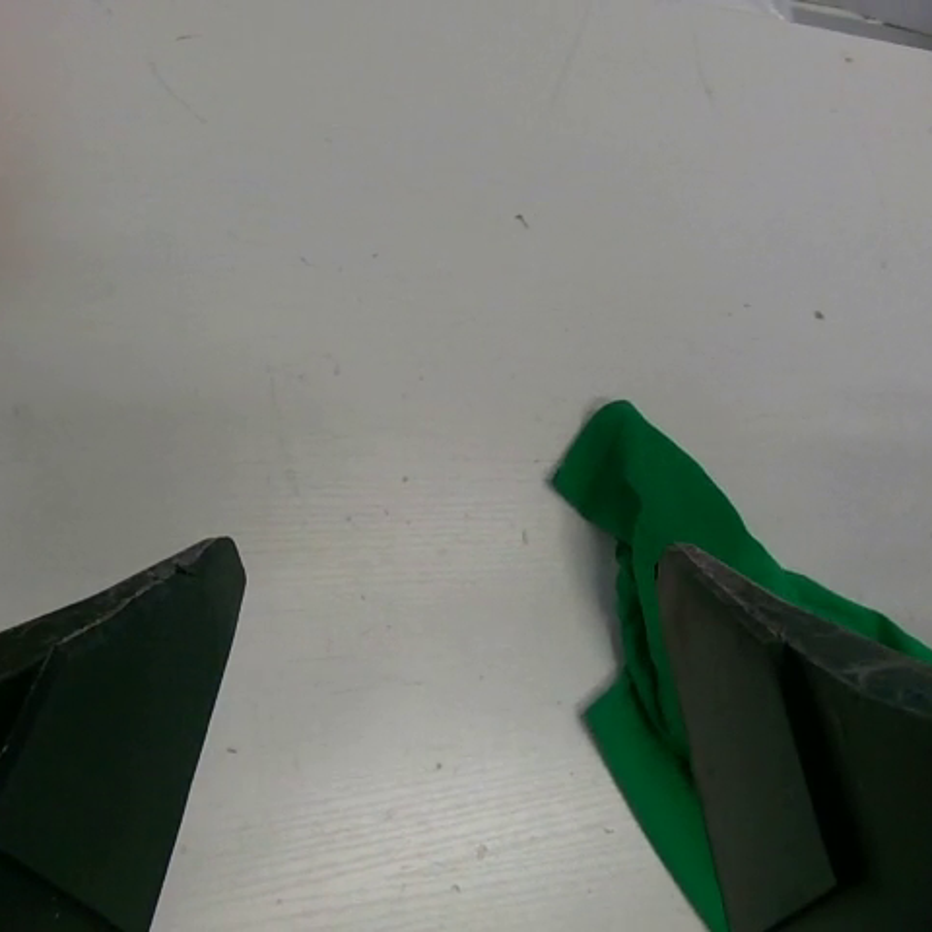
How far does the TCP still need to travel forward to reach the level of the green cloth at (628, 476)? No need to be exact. 7 in
